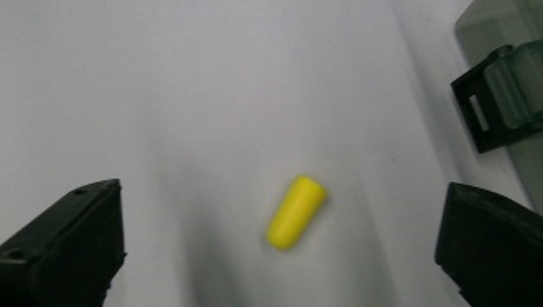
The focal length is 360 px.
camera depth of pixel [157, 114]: 0.135 meters.
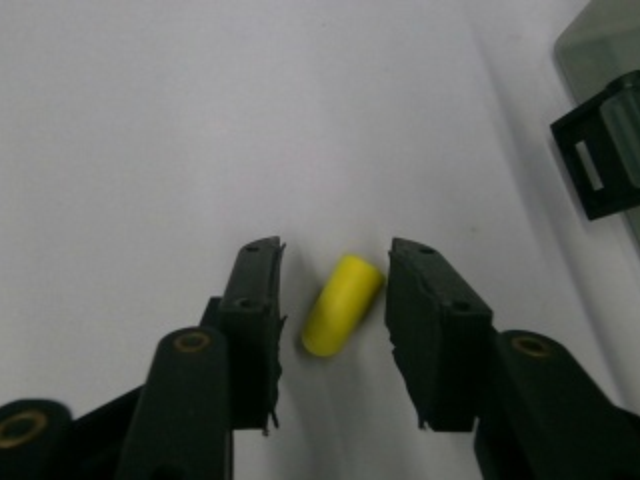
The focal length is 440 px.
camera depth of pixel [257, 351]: 0.068 meters.
